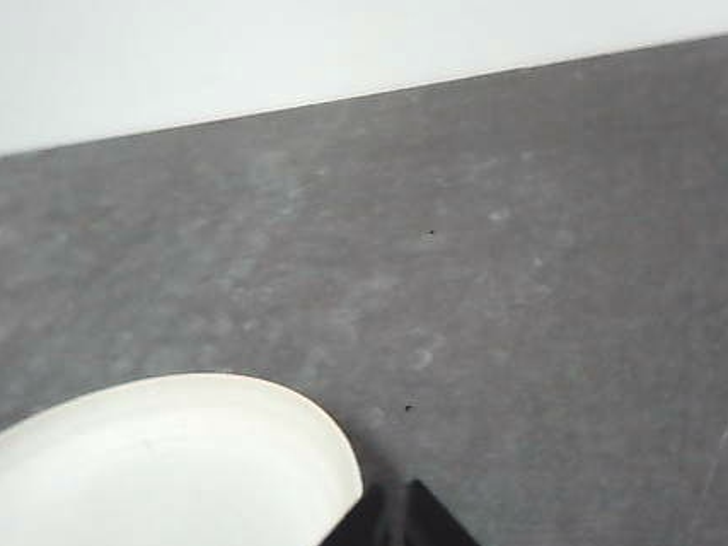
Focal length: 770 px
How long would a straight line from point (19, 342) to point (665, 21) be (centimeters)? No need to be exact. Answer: 56
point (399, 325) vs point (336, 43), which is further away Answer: point (336, 43)
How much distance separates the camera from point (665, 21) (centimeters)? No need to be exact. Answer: 66
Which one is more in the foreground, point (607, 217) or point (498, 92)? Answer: point (607, 217)
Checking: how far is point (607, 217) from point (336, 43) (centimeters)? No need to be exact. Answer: 37
